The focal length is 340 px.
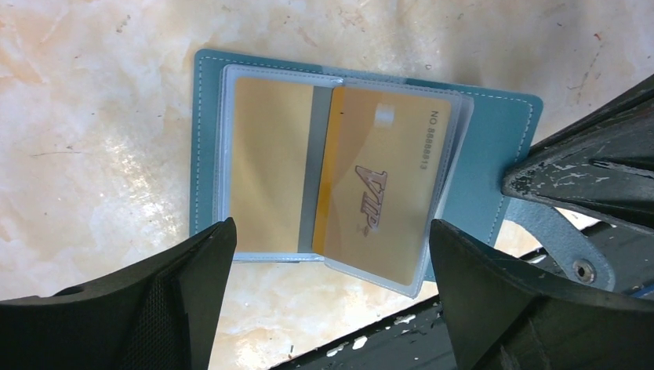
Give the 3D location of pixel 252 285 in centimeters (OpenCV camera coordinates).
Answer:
(-4.2, 5.7, 19.2)

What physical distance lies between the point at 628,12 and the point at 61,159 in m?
0.30

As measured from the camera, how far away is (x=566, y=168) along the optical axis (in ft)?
0.45

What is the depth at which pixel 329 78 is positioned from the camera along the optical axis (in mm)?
159

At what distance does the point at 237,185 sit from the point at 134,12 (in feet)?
0.29

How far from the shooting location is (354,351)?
21.4cm

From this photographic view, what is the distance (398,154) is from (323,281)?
0.10 meters

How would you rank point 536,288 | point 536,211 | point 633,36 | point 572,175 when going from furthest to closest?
point 633,36 > point 536,211 > point 572,175 > point 536,288

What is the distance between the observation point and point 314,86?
156 millimetres

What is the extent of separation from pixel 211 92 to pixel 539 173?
15.0 centimetres

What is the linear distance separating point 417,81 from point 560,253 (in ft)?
0.34

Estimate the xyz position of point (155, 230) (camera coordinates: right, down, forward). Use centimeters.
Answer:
(-8.8, 2.4, 17.5)

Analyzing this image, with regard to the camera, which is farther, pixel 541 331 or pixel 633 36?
pixel 633 36

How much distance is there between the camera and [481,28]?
172 millimetres

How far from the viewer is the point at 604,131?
123 mm

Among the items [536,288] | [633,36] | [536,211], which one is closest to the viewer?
[536,288]

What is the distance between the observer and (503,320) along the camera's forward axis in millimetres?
83

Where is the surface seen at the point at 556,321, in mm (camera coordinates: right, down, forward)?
(43, 26, 63)

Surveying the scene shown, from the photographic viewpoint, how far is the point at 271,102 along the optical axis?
0.15 metres

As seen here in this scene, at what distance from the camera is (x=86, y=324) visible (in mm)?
60

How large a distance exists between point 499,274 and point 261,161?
0.11 metres

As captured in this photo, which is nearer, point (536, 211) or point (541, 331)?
point (541, 331)
